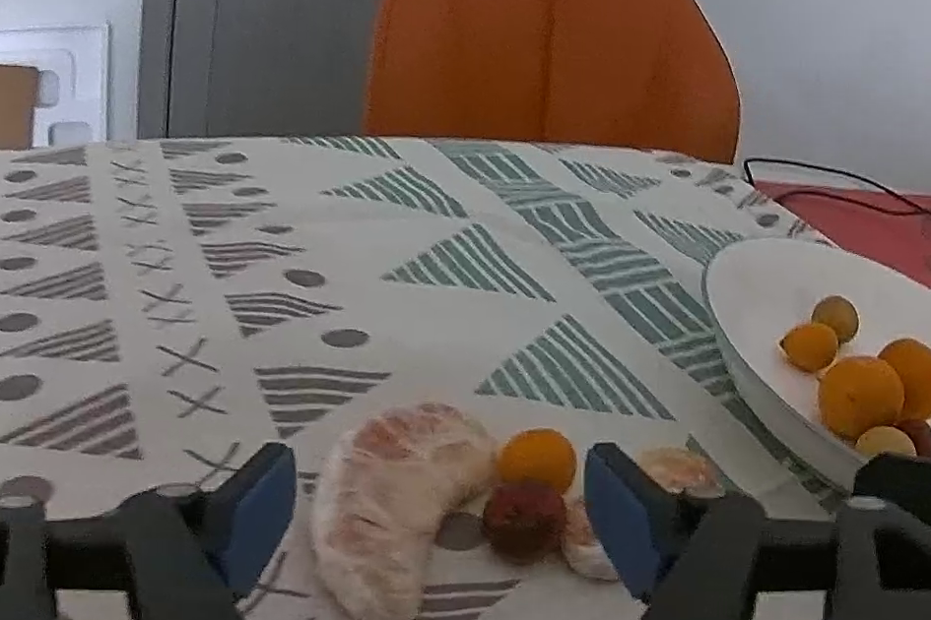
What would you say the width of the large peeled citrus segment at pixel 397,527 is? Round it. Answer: 4 cm
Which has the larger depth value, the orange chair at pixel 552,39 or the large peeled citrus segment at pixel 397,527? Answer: The orange chair
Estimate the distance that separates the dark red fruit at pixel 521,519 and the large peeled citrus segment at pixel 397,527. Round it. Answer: 4 cm
